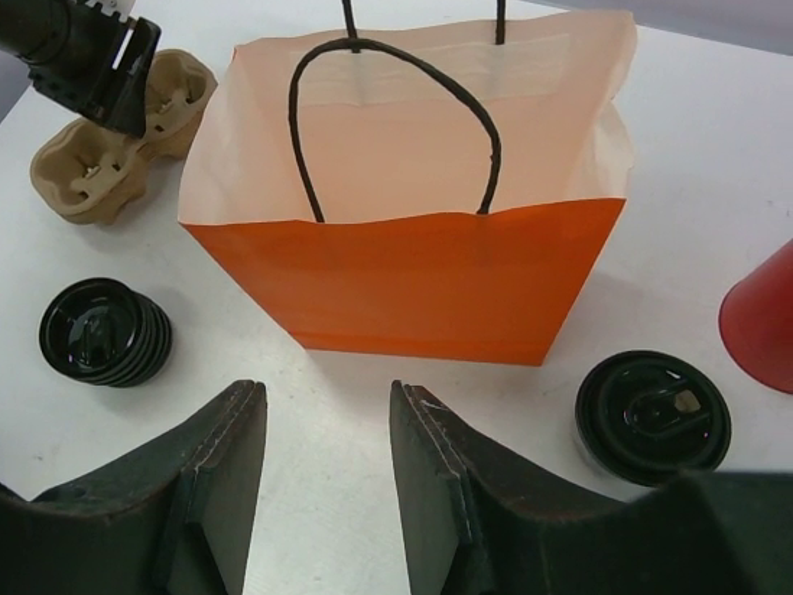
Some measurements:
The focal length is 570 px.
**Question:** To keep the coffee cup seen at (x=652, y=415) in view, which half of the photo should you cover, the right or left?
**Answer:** Left

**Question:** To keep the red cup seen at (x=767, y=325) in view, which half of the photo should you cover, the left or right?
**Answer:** Left

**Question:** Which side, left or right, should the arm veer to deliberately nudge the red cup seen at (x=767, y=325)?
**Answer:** Right

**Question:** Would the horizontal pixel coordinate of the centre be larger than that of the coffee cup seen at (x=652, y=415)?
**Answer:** No

